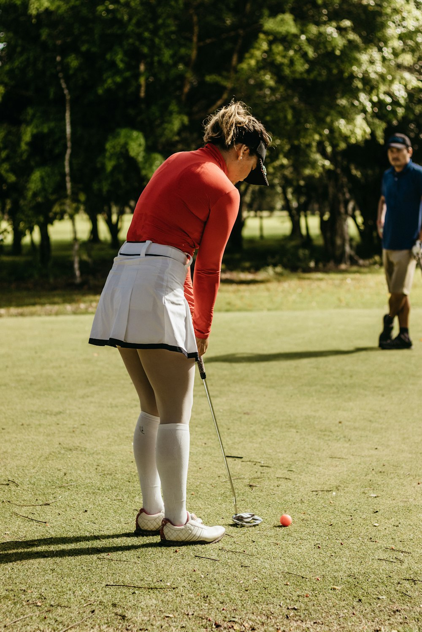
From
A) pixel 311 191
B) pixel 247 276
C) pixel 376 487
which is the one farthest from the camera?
pixel 311 191

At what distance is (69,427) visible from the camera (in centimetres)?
577

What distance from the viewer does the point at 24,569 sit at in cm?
324

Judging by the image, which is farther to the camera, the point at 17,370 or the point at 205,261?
the point at 17,370

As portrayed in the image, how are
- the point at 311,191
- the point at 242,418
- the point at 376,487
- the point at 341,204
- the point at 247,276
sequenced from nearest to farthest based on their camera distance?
the point at 376,487
the point at 242,418
the point at 247,276
the point at 341,204
the point at 311,191

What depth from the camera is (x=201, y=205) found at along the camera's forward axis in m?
3.36

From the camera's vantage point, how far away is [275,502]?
4.14 meters

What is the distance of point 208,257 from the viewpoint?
3.41 metres

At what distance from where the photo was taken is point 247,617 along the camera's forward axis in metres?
2.80

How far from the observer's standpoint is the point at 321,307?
15875 millimetres

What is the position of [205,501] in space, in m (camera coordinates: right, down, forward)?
(-0.03, 1.13, 4.15)

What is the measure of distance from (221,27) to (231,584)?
19037 millimetres

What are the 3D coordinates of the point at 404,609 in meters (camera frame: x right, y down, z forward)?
(0.81, 1.24, 2.86)

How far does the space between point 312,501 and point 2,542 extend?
5.90 ft

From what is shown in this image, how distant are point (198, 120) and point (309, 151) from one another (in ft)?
15.5

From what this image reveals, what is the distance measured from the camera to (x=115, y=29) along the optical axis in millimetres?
17547

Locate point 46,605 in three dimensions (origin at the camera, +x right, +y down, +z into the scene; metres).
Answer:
(-0.70, 1.23, 2.89)

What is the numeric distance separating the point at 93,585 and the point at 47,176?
17.1 meters

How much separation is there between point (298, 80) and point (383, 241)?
12.8 m

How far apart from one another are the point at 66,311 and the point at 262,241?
31.3m

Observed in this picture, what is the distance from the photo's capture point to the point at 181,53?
1866 cm

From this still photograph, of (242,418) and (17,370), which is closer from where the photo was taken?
(242,418)

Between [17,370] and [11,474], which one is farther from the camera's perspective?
[17,370]
